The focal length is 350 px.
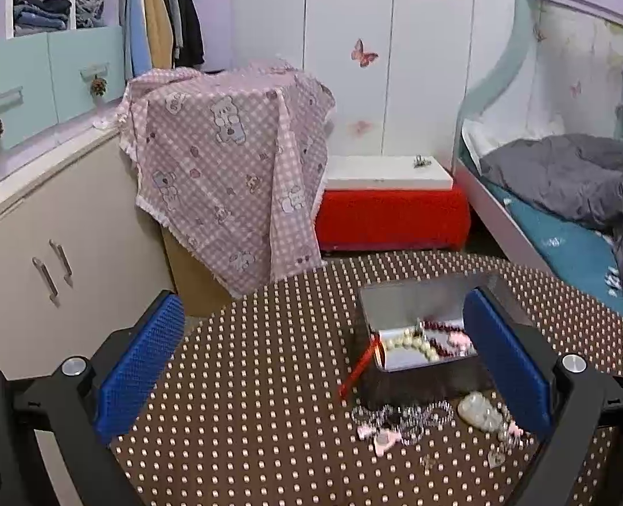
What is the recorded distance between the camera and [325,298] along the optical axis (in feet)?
1.29

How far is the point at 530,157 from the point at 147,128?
4.730 ft

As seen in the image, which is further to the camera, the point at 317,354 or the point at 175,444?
the point at 317,354

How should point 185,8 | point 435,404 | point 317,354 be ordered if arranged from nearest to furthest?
point 435,404 < point 317,354 < point 185,8

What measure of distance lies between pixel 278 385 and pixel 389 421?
0.328 feet

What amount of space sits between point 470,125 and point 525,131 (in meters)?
0.36

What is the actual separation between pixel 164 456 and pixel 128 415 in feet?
0.69

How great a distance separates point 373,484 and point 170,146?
0.96 meters

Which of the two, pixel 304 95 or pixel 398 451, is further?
pixel 304 95

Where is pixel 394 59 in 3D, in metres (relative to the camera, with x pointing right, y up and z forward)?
(0.377, 0.863, 1.401)

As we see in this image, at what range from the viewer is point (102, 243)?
80.0 centimetres

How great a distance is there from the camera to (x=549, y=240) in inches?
37.15

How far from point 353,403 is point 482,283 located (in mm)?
167

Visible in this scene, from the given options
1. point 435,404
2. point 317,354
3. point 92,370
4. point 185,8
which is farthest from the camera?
point 185,8

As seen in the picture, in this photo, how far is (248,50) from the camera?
138.7 centimetres

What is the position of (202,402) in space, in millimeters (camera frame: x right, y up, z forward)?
(-94, -132, 279)

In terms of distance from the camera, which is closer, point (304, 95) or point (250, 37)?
point (304, 95)

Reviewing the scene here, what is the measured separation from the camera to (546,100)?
143.0 centimetres

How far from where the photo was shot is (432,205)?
1431mm

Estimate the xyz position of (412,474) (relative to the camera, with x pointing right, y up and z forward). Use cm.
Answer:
(7.2, -17.2, 22.3)

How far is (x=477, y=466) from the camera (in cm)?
21.8

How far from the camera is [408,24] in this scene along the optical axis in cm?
130.2

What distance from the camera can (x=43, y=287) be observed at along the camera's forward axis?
0.58 meters
